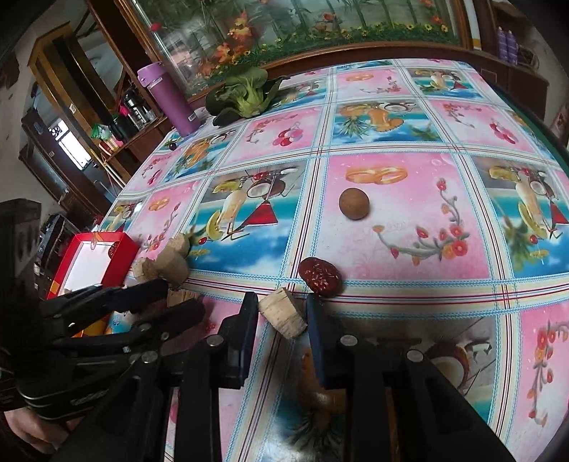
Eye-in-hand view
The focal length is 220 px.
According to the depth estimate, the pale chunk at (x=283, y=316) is 10.7 cm from the camera.
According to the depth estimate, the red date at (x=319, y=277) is 12.3 cm from the camera.
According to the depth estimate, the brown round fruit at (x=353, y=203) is 14.1 cm from the camera.
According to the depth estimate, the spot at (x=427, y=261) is 11.5 cm from the camera.
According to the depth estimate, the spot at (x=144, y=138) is 125.6 cm from the camera.
